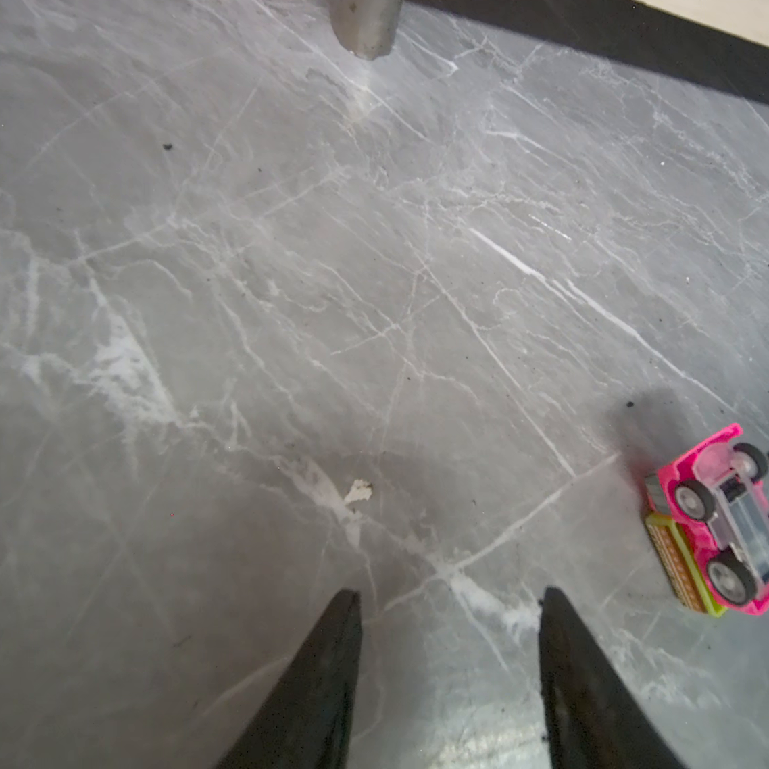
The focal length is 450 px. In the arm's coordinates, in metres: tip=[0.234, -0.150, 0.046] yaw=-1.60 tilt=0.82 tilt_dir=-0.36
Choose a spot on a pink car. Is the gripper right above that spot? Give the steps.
Pink car: pixel (724, 520)
Going straight down, the gripper lands at: (403, 588)
Gap right in the image ≈ 0.087 m
Gap up in the image ≈ 0.016 m
Image right, in the arm's axes = (cos(yaw), sin(yaw)) = (cos(-1.60), sin(-1.60)) = (-0.029, -1.000)
Image up, in the arm's axes = (-sin(yaw), cos(yaw)) = (1.000, -0.029)
Move = gap right × image right + gap up × image up = 0.087 × (-0.029, -1.000) + 0.016 × (1.000, -0.029) = (0.013, -0.087) m
Target = tip + move = (0.234, -0.150) + (0.013, -0.087) = (0.247, -0.237) m
Distance to move = √(0.013² + (-0.087)²) = 0.088 m
Lined up (within 0.02 m)? 0.088 ≥ 0.02, so no
